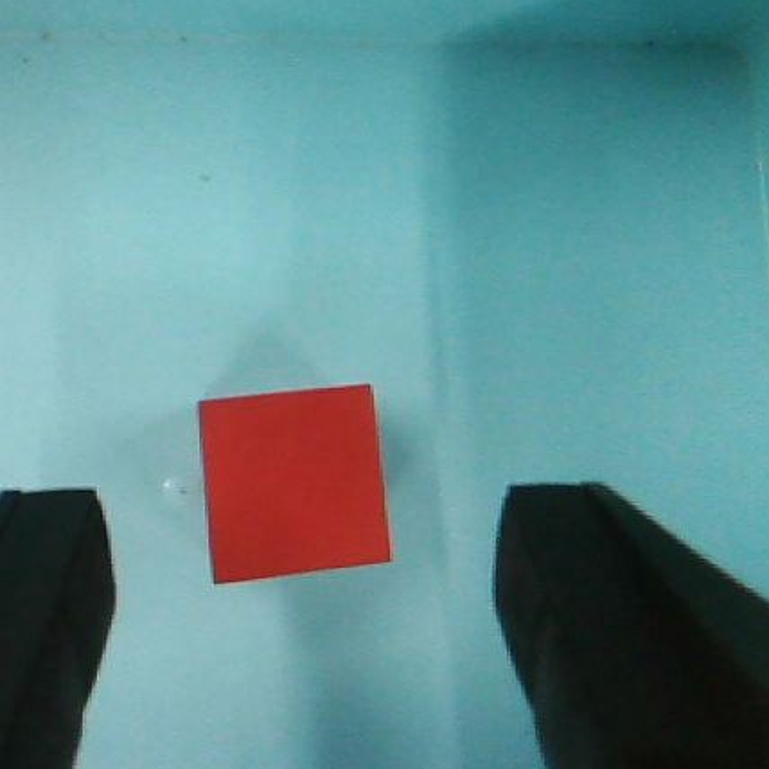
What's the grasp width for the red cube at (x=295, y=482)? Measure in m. 0.035 metres wide.
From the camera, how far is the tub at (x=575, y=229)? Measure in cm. About 23.4 centimetres from the camera.
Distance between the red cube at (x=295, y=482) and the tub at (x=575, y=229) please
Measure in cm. That's roughly 11.1 centimetres.
